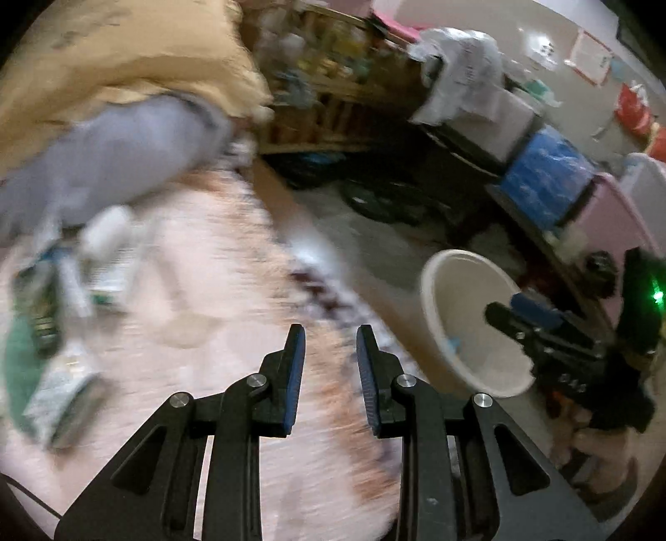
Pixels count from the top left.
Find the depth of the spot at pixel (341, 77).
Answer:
Roughly 78.7 cm.
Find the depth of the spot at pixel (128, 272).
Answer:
Roughly 21.0 cm.
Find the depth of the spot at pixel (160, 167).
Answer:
Roughly 24.7 cm.
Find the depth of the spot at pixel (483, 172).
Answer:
Roughly 91.9 cm.
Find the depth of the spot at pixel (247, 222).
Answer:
Roughly 28.7 cm.
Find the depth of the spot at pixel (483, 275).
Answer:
Roughly 43.6 cm.
